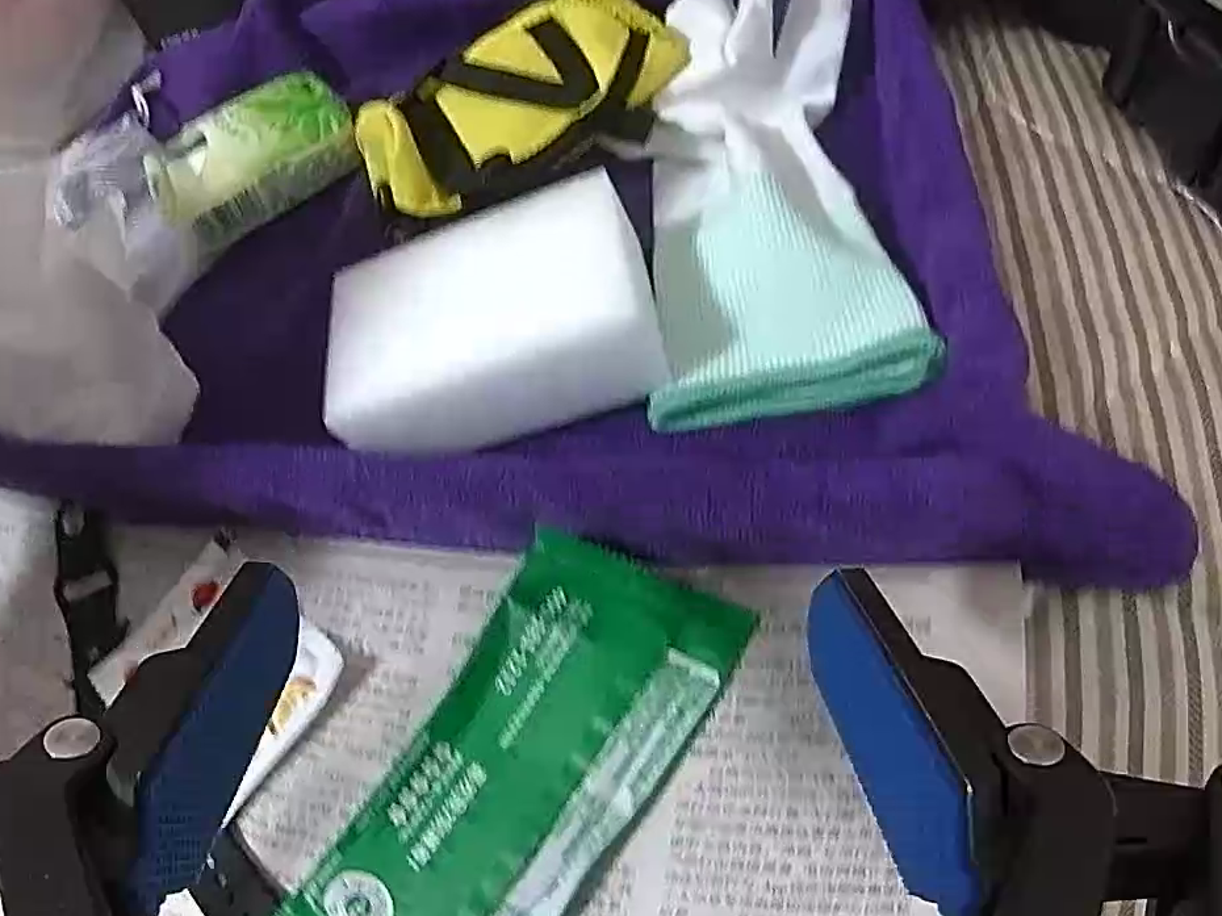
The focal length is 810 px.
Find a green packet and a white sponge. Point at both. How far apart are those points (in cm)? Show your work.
Green packet: at (599, 665), depth ≈ 16.9 cm
White sponge: at (511, 321), depth ≈ 18.2 cm
Offset across the image ≈ 7.8 cm
Depth offset = 18.2 - 16.9 = 1.3 cm
Total distance = √(offset across the image² + depth offset²) = √(7.8² + 1.3²) = 7.9 cm
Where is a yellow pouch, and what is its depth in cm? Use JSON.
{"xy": [577, 66], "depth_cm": 23.8}
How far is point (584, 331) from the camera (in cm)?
17.3
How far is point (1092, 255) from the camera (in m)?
0.196
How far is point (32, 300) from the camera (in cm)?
22.6
